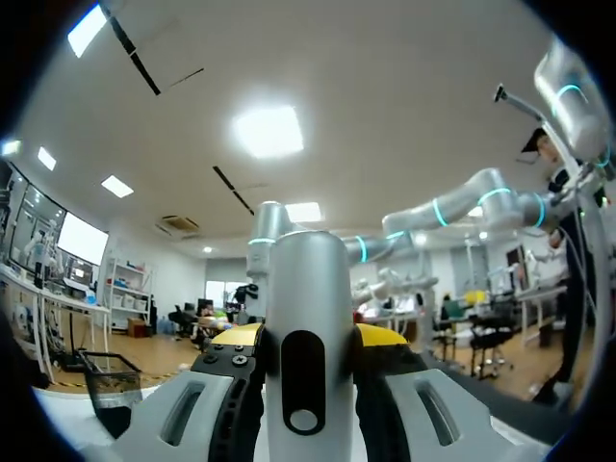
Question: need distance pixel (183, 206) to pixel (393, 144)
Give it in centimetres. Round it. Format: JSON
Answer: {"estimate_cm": 347}

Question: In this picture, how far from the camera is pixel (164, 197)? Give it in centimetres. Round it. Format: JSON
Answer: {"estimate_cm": 280}

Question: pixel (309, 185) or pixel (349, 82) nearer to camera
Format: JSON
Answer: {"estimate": "pixel (349, 82)"}

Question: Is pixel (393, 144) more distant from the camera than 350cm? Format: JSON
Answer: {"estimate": false}

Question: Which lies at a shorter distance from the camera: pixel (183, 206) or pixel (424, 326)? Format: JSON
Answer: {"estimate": "pixel (424, 326)"}

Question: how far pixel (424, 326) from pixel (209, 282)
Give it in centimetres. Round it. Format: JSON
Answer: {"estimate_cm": 552}

